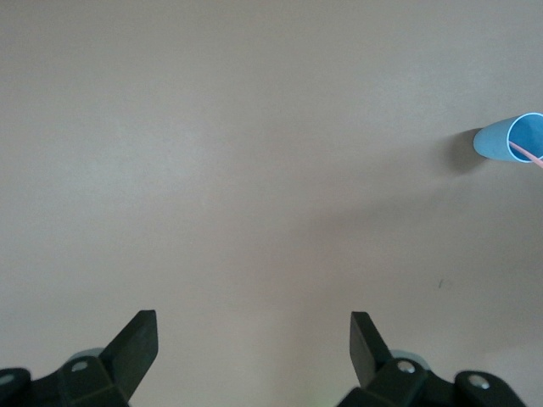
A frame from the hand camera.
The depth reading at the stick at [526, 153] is 0.522 m.
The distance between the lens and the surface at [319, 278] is 0.643 m.
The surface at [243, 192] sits 0.611 m from the camera.
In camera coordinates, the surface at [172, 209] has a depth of 0.610 m.
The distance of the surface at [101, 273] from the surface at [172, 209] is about 0.186 m.
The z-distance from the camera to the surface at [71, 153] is 0.587 m.
